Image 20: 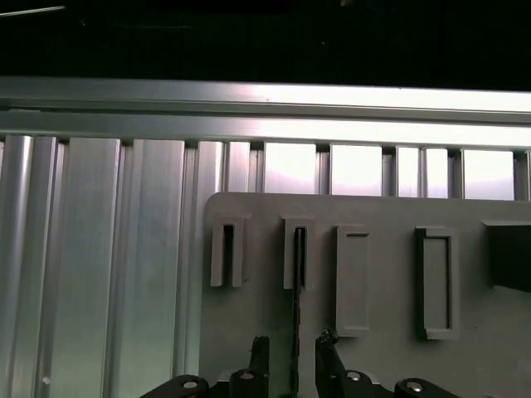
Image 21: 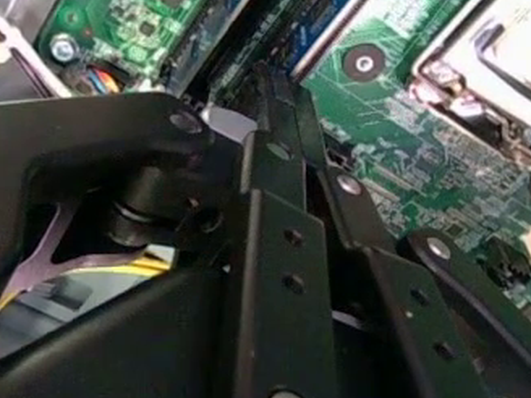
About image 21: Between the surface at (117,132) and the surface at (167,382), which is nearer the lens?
surface at (167,382)
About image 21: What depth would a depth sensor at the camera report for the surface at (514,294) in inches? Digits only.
9.3
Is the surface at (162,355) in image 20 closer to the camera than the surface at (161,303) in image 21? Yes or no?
No.
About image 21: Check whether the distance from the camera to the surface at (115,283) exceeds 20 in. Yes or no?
No.
